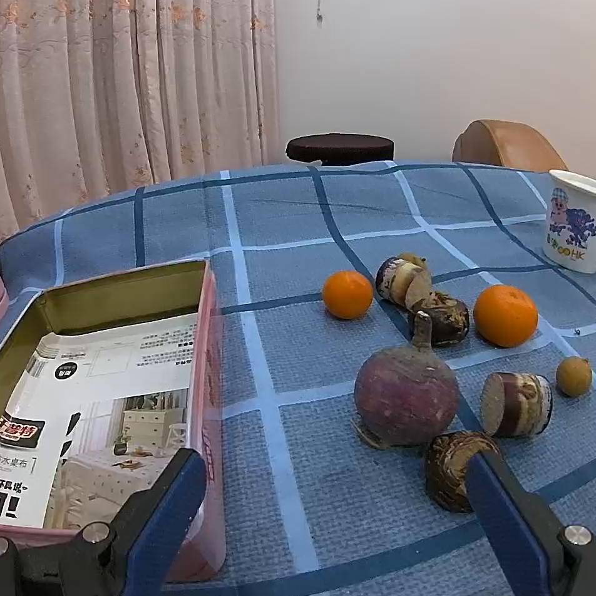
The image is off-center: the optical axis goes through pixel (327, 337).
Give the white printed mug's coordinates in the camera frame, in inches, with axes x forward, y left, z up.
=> [12.3, -10.1, 5.7]
